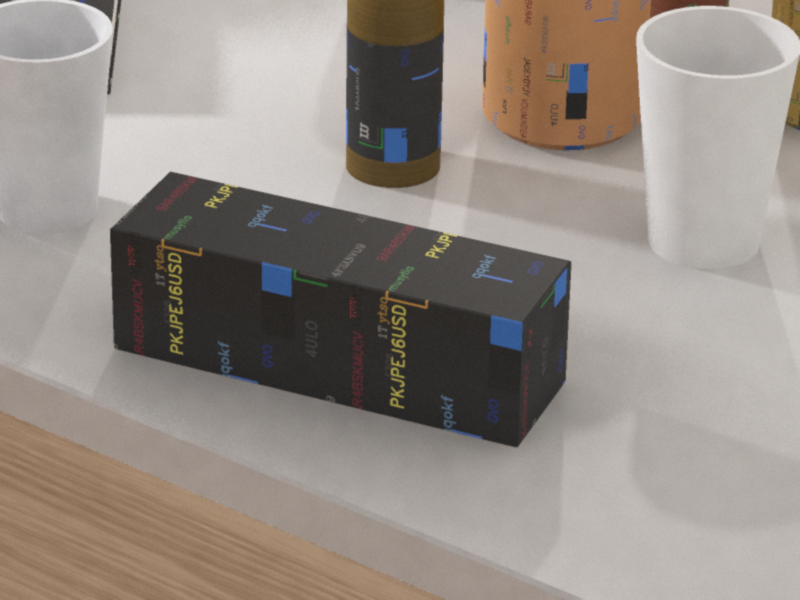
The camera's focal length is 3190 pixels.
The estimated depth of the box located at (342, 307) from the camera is 1.43 m.
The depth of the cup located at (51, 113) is 1.54 m.
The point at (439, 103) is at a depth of 1.63 m.
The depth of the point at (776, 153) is 1.55 m.
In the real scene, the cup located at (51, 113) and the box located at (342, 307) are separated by 0.21 m, point to point.
